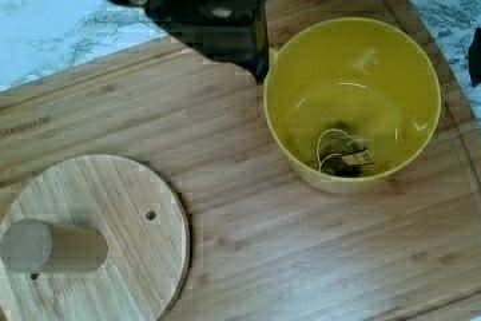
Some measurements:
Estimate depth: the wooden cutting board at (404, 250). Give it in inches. 12.0 in.
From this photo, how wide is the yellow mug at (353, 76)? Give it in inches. 4.8 in.
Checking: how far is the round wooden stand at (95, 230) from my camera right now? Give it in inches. 11.6 in.
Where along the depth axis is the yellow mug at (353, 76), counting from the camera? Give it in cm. 31.6 cm.
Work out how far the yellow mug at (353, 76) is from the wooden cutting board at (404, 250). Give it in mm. 136 mm.
